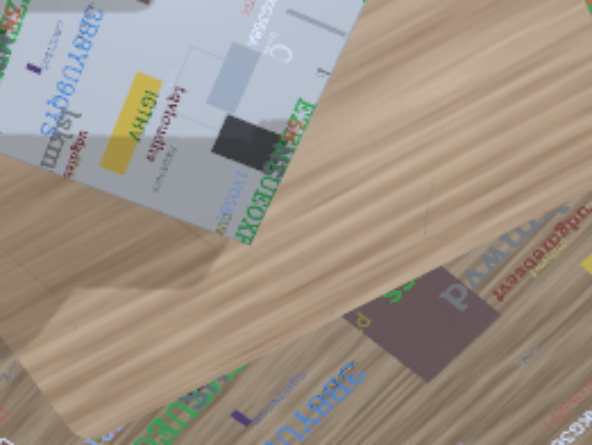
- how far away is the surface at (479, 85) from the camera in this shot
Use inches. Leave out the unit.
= 16.1
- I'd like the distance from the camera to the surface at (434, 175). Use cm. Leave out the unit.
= 42.4
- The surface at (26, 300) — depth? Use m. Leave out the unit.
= 0.426
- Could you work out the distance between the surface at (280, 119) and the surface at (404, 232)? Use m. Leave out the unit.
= 0.113
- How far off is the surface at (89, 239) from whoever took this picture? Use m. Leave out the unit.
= 0.418
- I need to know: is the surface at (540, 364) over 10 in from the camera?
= Yes.
